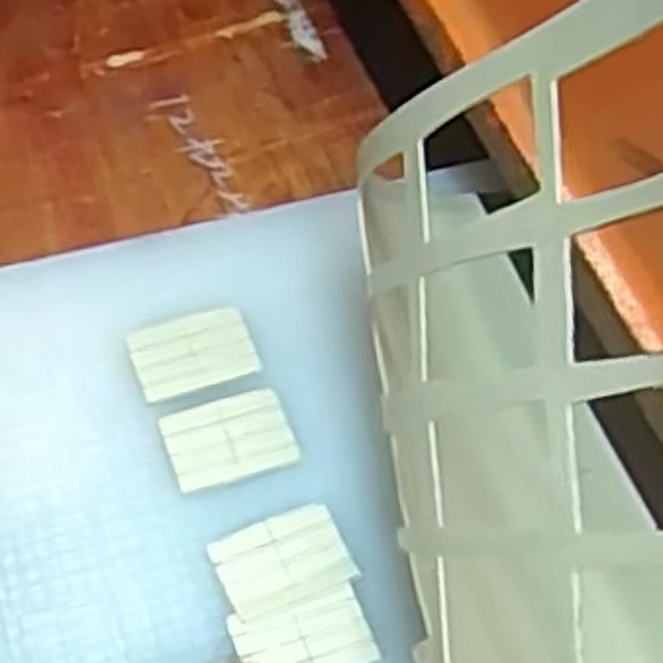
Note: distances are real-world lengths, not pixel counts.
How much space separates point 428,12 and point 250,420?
21.1 cm

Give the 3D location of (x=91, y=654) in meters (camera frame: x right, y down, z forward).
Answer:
(-0.103, 0.139, 0.461)

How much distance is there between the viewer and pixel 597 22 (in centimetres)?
33.5

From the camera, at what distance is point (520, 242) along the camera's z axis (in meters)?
0.359

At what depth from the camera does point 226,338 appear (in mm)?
544

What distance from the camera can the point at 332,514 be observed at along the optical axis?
20.10 inches

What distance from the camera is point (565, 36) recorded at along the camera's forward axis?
13.67 inches

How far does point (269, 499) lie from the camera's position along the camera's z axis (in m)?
0.509

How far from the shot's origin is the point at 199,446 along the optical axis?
51.7cm

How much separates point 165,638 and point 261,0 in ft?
1.353

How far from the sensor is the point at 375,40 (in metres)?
0.683

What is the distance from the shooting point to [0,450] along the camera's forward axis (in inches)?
19.73

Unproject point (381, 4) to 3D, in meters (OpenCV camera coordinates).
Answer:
(0.026, -0.189, 0.682)

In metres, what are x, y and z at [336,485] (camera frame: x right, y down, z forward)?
(0.002, 0.072, 0.516)

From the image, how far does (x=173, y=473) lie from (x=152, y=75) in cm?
27.4

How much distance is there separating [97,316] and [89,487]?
8.9 centimetres

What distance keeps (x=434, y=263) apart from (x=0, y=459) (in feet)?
0.747
